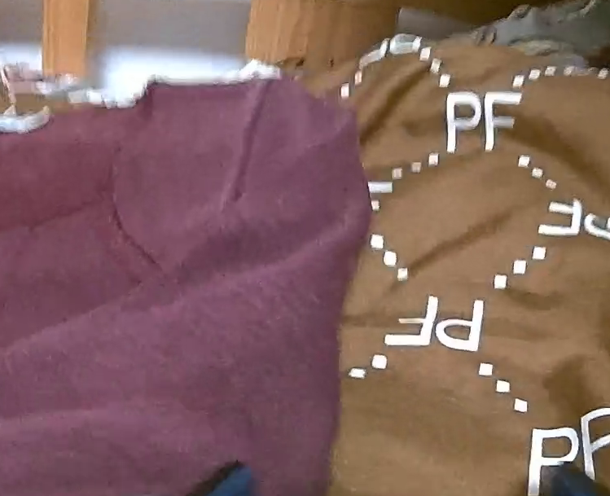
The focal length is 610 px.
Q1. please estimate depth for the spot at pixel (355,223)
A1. I'd estimate 23.1 cm.

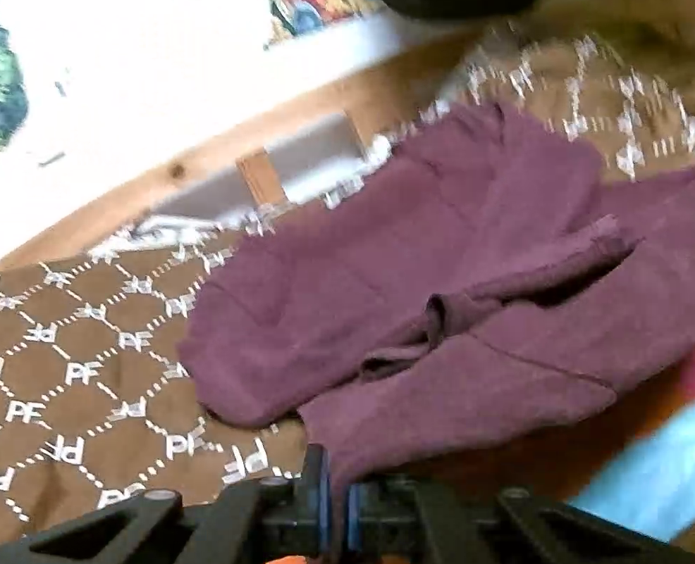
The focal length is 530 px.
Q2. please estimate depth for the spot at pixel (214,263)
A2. I'd estimate 60.5 cm.

